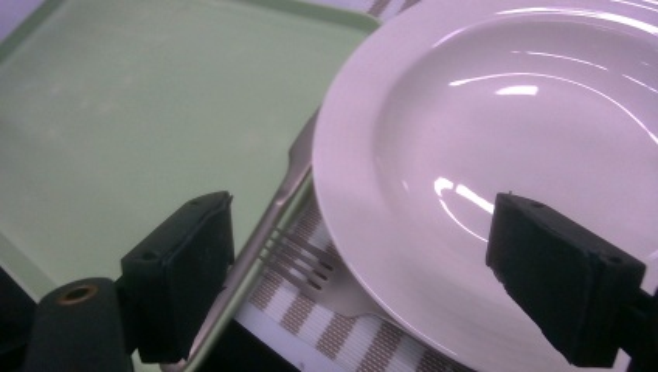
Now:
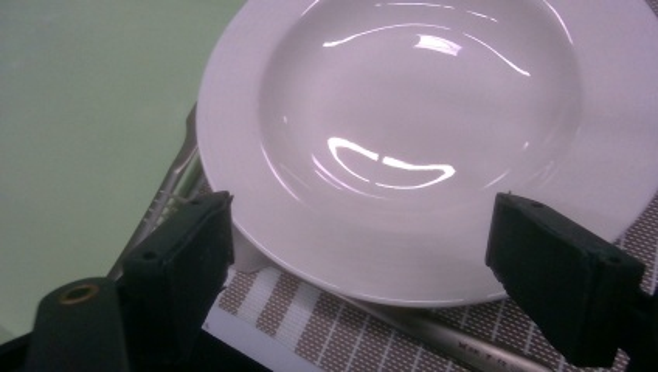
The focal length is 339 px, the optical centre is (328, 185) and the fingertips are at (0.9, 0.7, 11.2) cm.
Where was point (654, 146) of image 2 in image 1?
out of view
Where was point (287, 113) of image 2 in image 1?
[398, 148]
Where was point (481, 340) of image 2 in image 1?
out of view
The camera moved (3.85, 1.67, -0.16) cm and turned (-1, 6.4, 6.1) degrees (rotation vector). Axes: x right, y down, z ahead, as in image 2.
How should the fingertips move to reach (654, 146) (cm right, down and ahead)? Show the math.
In image 1: out of view, so can't triangulate
Depth by eye ~ 12.4 cm
Right of the camera = (x - centre x) * depth / focal length = (654 - 328) * 12.4 / 339 = 11.9 cm
Down from the camera = (y - centre y) * depth / focal length = (146 - 185) * 12.4 / 339 = -1.4 cm
Offset = (right, down, depth) - fingertips = (11.9, -1.4, 12.4) - (0.9, 0.7, 11.2) = (11.0, -2.1, 1.2) cm
Between the fingers? no
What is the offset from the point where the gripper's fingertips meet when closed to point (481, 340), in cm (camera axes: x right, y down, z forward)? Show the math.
In image 1: out of view, so can't triangulate
Depth by eye ~ 14.0 cm
Right of the camera = (x - centre x) * depth / focal length = (481 - 328) * 14.0 / 339 = 6.3 cm
Down from the camera = (y - centre y) * depth / focal length = (340 - 185) * 14.0 / 339 = 6.4 cm
Offset = (right, down, depth) - fingertips = (6.3, 6.4, 14.0) - (0.9, 0.7, 11.2) = (5.4, 5.7, 2.8) cm
Between the fingers? no
